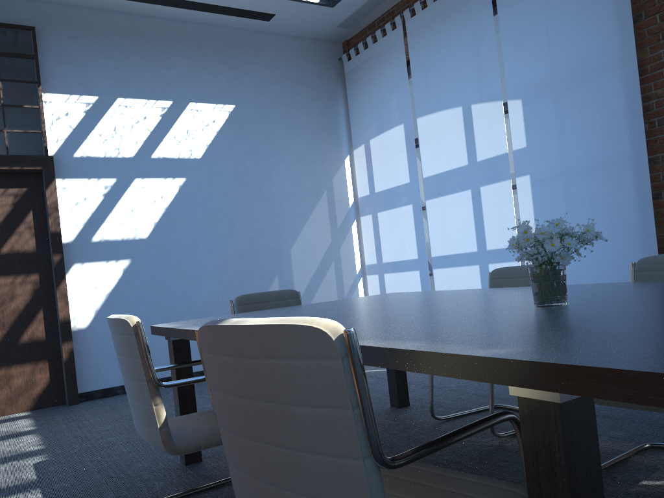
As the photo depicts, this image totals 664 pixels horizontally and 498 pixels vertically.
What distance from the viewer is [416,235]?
6.49 metres

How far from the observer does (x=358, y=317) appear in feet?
7.69

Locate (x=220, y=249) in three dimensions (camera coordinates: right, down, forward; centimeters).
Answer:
(-127, -25, 651)

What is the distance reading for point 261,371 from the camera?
117 centimetres

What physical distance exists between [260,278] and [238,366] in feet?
18.2

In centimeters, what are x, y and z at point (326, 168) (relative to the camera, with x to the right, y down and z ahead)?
(-7, -132, 731)

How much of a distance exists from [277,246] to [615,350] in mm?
5998

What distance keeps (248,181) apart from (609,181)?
3.89 meters

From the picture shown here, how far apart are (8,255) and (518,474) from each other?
16.4 feet

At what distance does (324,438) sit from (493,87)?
4962mm

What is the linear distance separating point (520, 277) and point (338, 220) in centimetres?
396

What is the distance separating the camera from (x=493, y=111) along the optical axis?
17.7 feet

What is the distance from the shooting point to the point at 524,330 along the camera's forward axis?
1409 millimetres

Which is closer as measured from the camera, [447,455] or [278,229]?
[447,455]

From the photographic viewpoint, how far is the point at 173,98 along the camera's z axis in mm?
6340

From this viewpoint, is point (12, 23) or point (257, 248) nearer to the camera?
point (12, 23)

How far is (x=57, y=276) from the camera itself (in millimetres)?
5558

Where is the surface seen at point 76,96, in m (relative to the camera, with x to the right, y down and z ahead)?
(-2.59, -1.78, 5.83)

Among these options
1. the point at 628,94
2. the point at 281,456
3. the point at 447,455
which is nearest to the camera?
the point at 281,456

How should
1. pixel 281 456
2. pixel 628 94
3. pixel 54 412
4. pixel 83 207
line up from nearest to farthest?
pixel 281 456 → pixel 628 94 → pixel 54 412 → pixel 83 207

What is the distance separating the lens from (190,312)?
20.7 feet

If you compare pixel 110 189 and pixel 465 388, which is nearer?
pixel 465 388

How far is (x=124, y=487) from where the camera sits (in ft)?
9.90
